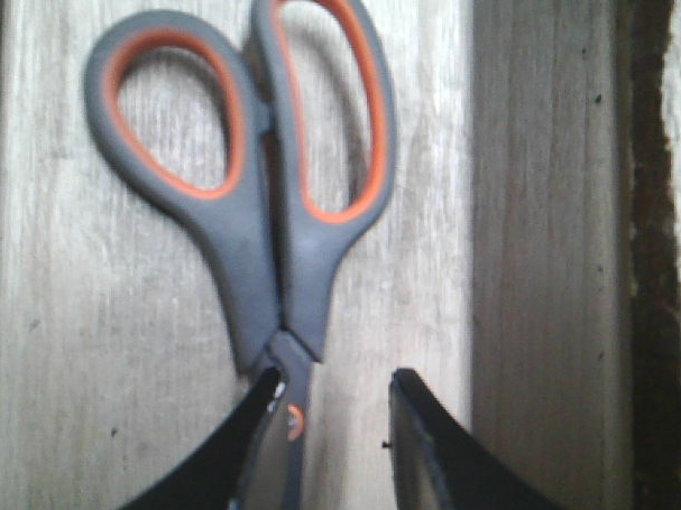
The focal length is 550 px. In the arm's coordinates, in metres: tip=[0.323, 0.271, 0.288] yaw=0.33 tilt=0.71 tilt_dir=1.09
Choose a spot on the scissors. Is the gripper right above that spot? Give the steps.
Scissors: pixel (273, 249)
Spot straight below the gripper: (356, 406)
Gap right in the picture ≈ -0.001 m
Gap up in the picture ≈ 0.038 m
Picture right, in the arm's axes = (cos(yaw), sin(yaw)) = (cos(0.33), sin(0.33)) = (0.946, 0.324)
Picture up, in the arm's axes = (-sin(yaw), cos(yaw)) = (-0.324, 0.946)
Move = gap right · picture right + gap up · picture up = -0.001 · (0.946, 0.324) + 0.038 · (-0.324, 0.946) = (-0.013, 0.036) m
Goal = tip + move = (0.323, 0.271) + (-0.013, 0.036) = (0.310, 0.307) m
Length of the move = √((-0.013)² + 0.036²) = 0.038 m
Lined up (within 0.02 m)? 0.038 ≥ 0.02, so no
